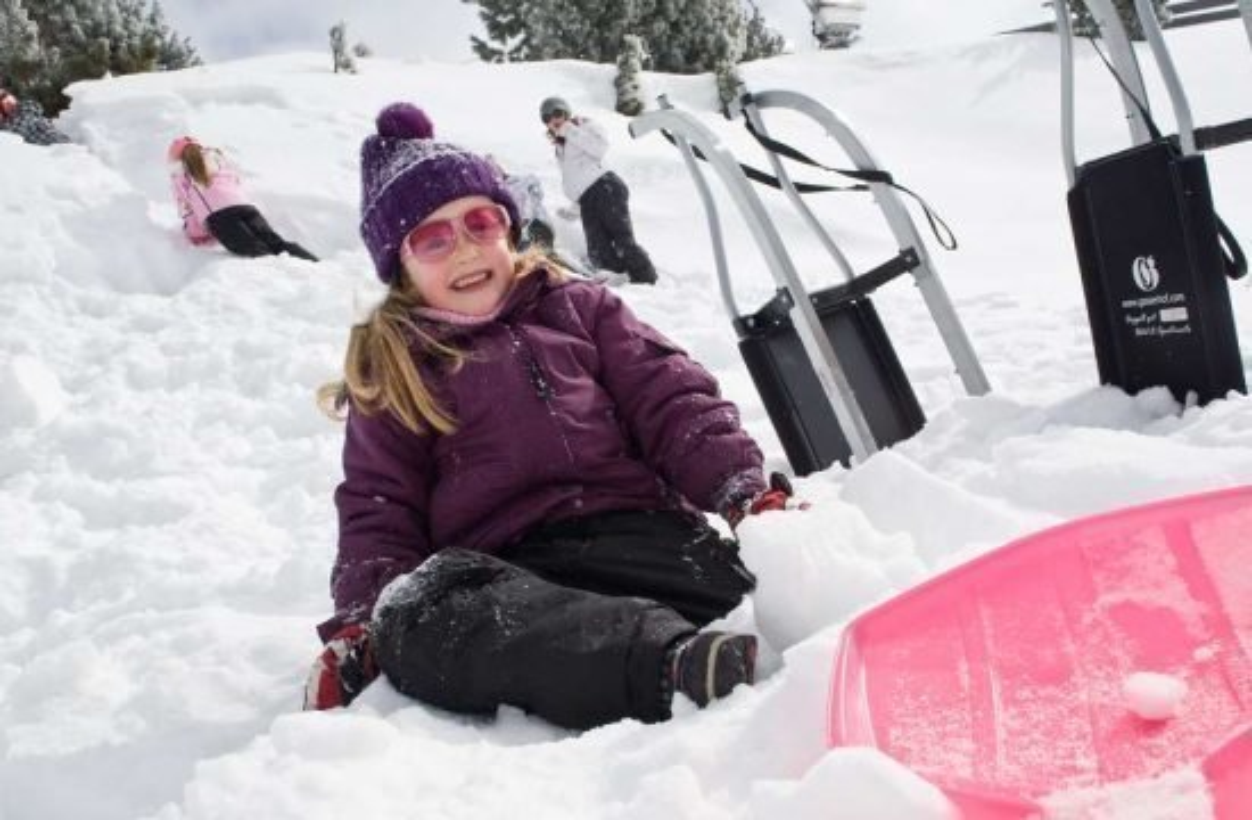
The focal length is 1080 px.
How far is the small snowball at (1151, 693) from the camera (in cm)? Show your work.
Edge pixels: (1122, 693), (1187, 693)
True size ≈ 6.7 cm
Apparent size = 1187 - 1122 = 65 px
Depth = focal length * true size / apparent size = 1080 * 6.7 / 65 = 111.3 cm
